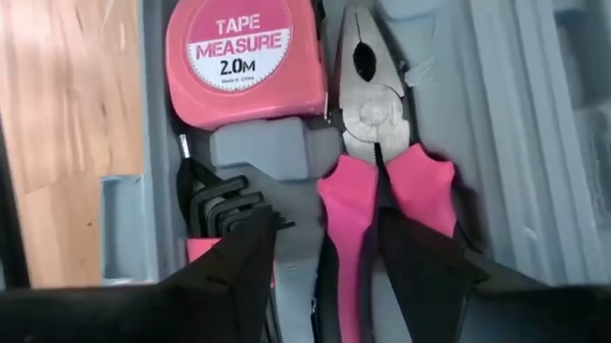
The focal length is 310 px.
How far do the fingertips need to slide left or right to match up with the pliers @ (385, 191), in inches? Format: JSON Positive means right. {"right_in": 0.6}
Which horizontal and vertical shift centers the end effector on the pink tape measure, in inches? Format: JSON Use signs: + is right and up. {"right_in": -1.2, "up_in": 2.1}
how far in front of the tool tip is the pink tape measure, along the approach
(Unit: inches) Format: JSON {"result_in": 0.6}
